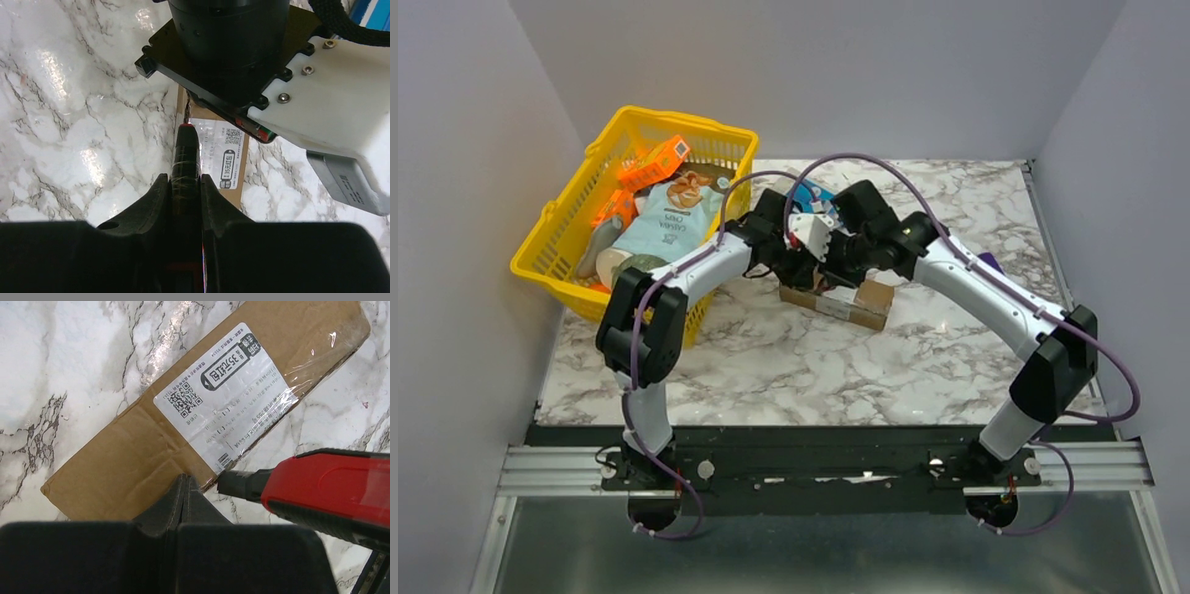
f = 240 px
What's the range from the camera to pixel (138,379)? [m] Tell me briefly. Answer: It's 0.207 m away.
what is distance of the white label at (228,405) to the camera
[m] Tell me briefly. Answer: Approximately 0.148 m.
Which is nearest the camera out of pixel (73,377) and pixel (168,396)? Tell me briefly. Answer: Pixel (168,396) is closest.
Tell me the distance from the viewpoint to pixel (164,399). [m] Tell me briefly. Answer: The camera is 0.142 m from pixel (164,399).
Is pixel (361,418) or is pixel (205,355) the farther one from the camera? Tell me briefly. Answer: Pixel (361,418) is the farther one.
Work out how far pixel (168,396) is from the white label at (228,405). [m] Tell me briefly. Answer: I'd say 0.037 m.
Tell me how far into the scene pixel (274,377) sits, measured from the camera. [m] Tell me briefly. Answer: Maybe 0.151 m.
